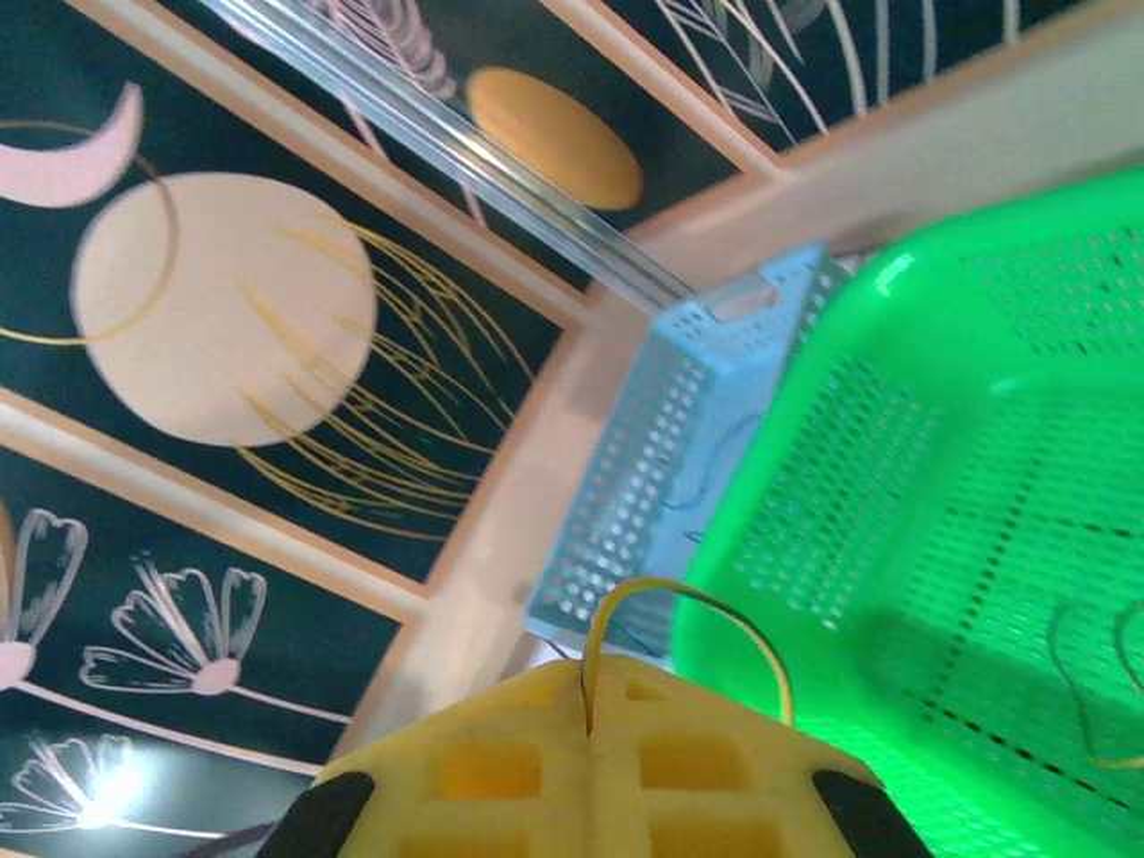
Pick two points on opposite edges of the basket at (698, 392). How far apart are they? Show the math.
Physical span ≈ 30.5 cm
Edge pixels: (561, 642), (770, 263)
Apparent span = √((770 - 561)² + (642 - 263)²) = 433 px
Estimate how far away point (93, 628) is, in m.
0.619
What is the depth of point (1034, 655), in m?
0.296
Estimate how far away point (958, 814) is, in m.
0.277
